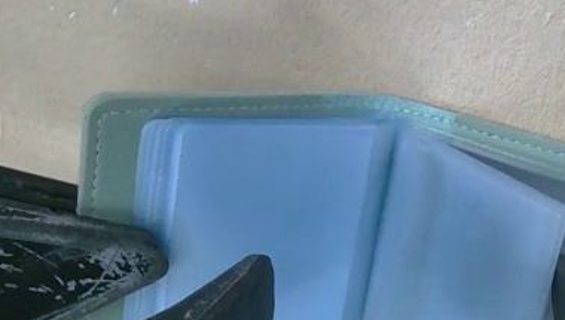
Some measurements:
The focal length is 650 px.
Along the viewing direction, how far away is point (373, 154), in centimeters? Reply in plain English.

In this image, the depth of point (373, 154) is roughly 17.7 centimeters.

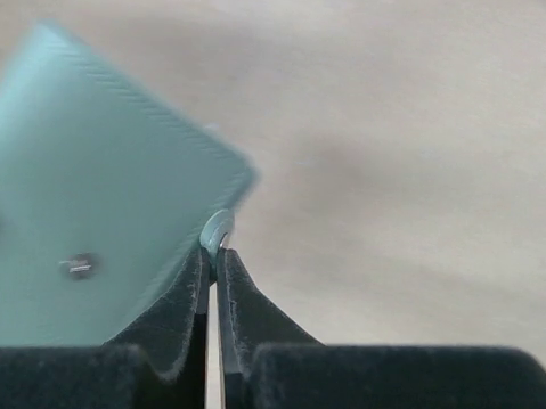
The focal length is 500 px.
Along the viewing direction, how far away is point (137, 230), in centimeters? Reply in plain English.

In this image, the depth of point (137, 230) is roughly 13.2 centimeters.

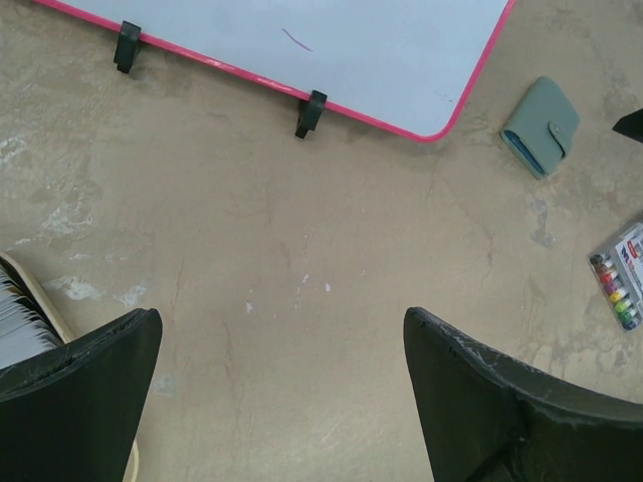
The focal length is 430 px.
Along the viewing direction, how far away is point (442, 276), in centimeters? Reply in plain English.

In this image, the depth of point (442, 276) is roughly 42.2 centimeters.

